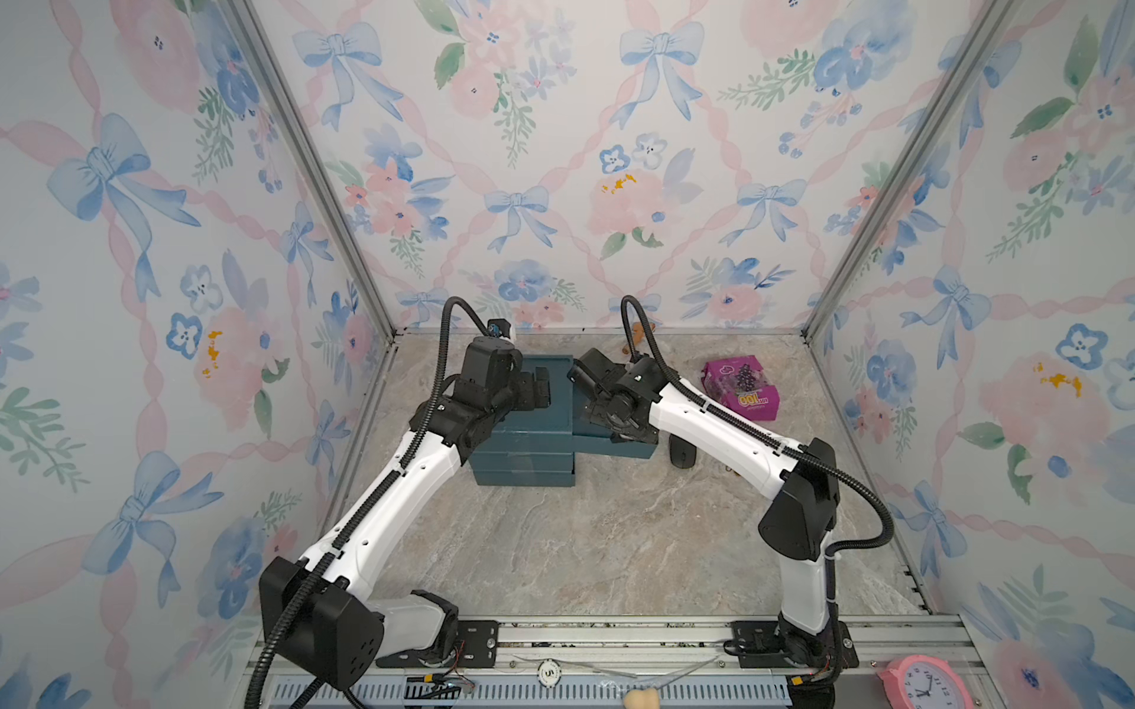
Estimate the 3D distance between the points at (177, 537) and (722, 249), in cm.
114.2
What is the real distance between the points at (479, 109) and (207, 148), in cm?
44.4
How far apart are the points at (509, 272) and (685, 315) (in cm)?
50.2
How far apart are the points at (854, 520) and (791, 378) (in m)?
0.374
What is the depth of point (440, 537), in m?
0.877
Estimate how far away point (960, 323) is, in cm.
79.0
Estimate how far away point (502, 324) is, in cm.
68.4
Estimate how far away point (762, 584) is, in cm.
82.5
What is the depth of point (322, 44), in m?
0.753
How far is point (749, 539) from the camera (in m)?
0.881
